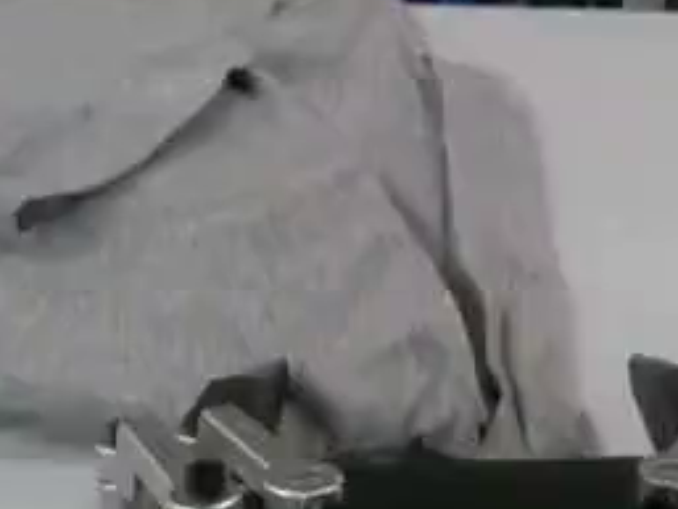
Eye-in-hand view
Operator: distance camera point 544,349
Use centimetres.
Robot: 24.3 centimetres
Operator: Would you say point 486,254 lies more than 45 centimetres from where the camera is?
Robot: No
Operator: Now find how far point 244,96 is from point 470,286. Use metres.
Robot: 0.132 metres
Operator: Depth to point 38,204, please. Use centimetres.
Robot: 28.6 centimetres
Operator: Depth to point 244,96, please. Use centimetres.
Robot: 34.4 centimetres
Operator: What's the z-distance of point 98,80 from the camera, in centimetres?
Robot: 35.7 centimetres
